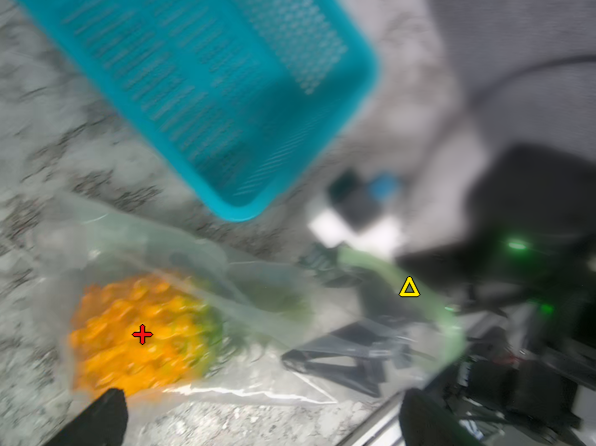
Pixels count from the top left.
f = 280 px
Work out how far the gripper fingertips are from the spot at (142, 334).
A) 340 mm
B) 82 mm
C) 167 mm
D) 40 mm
C
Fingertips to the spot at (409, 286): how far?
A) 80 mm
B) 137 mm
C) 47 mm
B
